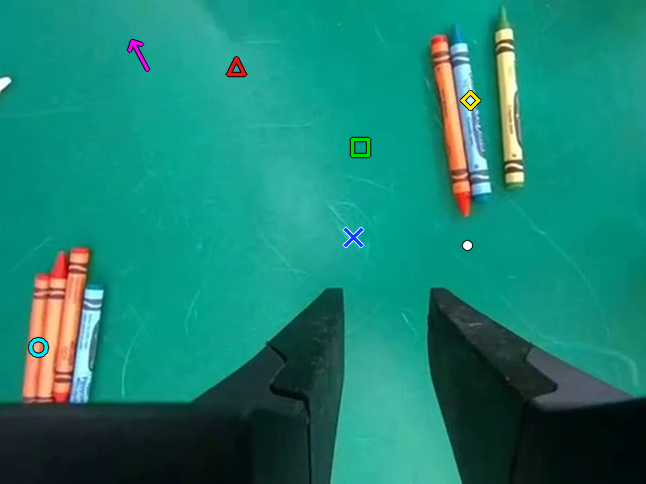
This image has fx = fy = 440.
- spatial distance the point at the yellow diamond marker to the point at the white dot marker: 0.073 metres
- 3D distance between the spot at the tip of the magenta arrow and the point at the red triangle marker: 0.063 metres
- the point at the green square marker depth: 0.228 metres
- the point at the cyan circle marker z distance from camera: 0.250 metres
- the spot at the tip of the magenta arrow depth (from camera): 0.250 metres
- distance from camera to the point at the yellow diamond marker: 0.212 metres
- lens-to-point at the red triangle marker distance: 0.240 metres
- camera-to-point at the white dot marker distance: 0.219 metres
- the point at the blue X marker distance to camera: 0.229 metres
